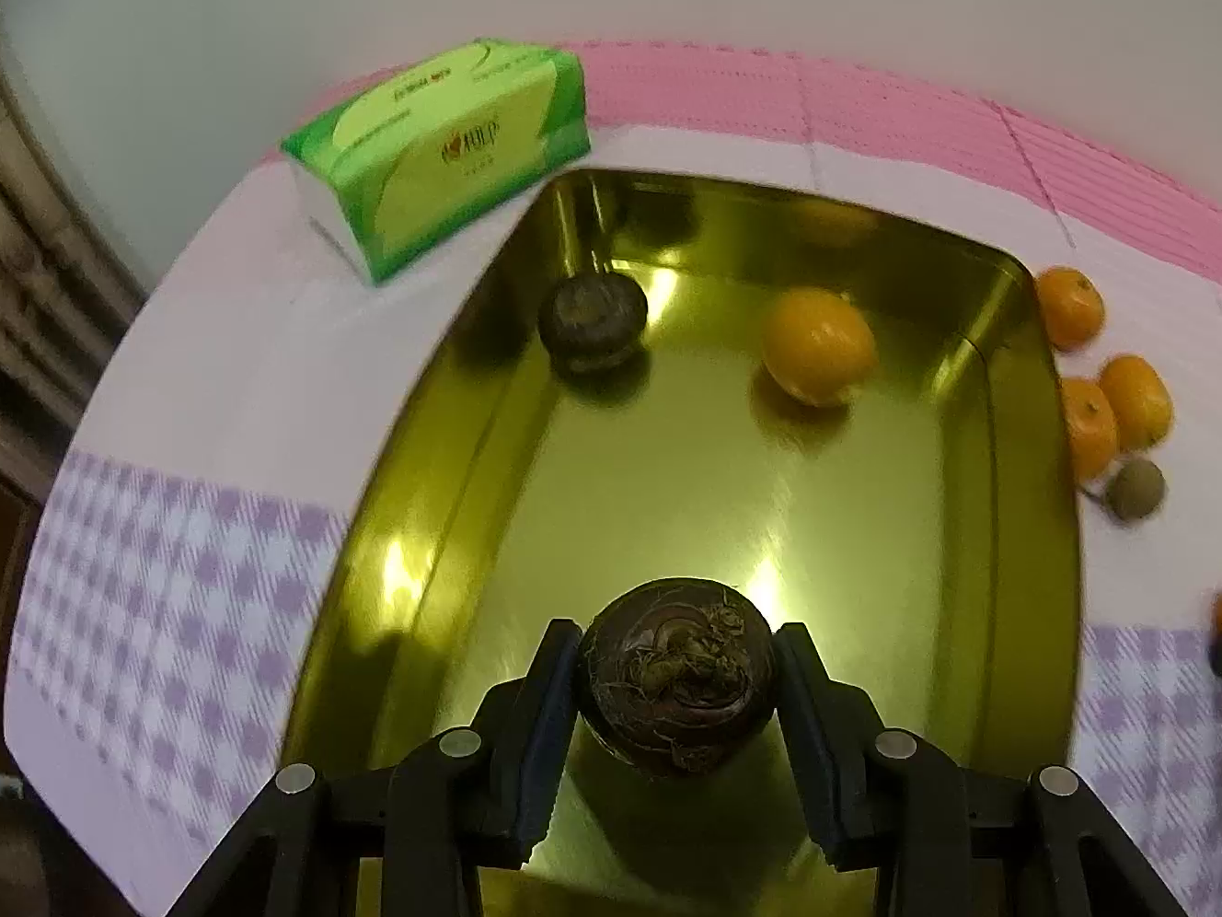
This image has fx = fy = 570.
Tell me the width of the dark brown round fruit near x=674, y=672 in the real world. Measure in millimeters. I'd say 37 mm.
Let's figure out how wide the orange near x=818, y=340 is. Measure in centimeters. Close to 3.6 cm.
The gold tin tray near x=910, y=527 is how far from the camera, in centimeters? Close to 17.0 cm.
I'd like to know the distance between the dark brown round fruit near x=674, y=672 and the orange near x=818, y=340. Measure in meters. About 0.112 m, straight-line.
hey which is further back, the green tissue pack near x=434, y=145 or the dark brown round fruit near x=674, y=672 The green tissue pack lies farther out.
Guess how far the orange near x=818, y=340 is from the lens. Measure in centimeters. 16.4 cm from the camera.
